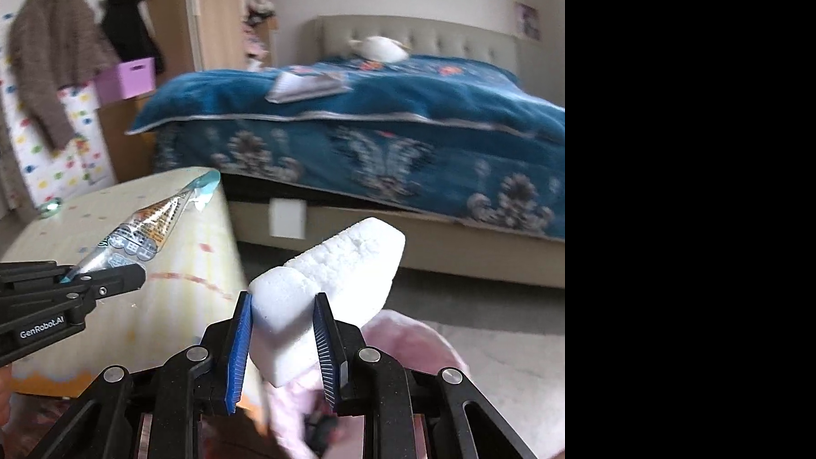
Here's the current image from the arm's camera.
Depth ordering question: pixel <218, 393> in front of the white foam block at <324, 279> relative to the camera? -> yes
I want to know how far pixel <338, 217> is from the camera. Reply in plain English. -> The estimated depth of pixel <338, 217> from the camera is 62.7 cm.
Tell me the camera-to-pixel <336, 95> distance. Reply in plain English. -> The distance between the lens and pixel <336, 95> is 46.3 cm.
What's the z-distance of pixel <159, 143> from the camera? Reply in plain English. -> Seen from the camera, pixel <159, 143> lies at a depth of 69.8 cm.
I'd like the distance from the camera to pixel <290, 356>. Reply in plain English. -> Pixel <290, 356> lies at roughly 12.6 cm from the camera.
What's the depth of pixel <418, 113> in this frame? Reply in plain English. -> Pixel <418, 113> has a depth from the camera of 41.4 cm.
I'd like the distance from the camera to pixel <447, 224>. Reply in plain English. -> In camera coordinates, pixel <447, 224> has a depth of 53.8 cm.
